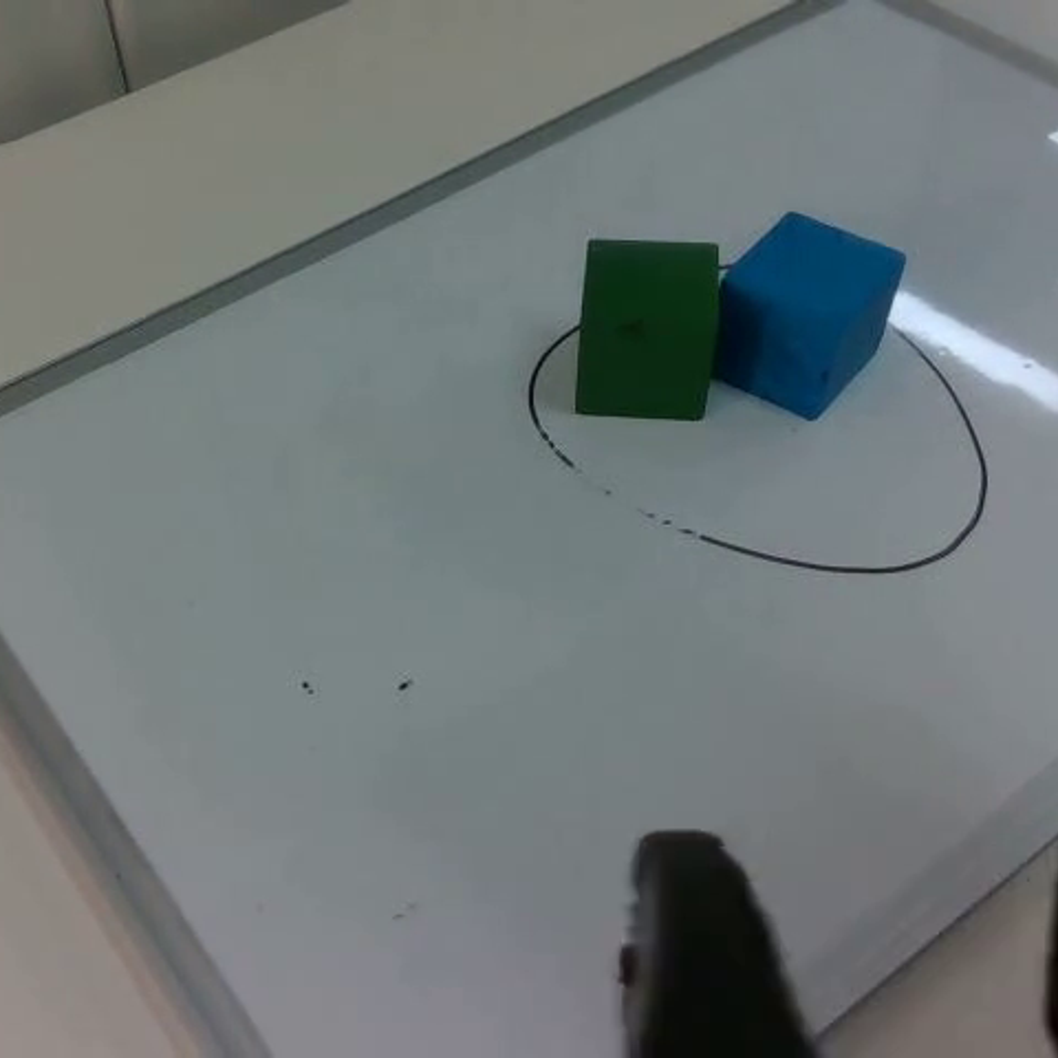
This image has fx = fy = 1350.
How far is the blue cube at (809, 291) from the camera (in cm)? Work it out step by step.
True size ≈ 6.8 cm
Edges: (769, 399), (833, 228)
Size in the image = √((833 − 769)² + (399 − 228)²) = 183 px
Distance = focal length × true size ÷ size in the image = 1350 × 6.8 ÷ 183 = 50.2 cm
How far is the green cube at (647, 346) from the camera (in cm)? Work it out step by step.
True size ≈ 6.6 cm
Edges: (643, 418), (653, 244)
Size in the image = √((653 − 643)² + (418 − 244)²) = 174 px
Distance = focal length × true size ÷ size in the image = 1350 × 6.6 ÷ 174 = 51.2 cm
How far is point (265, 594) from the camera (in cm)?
49.2
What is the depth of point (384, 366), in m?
0.57
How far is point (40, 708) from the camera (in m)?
0.47
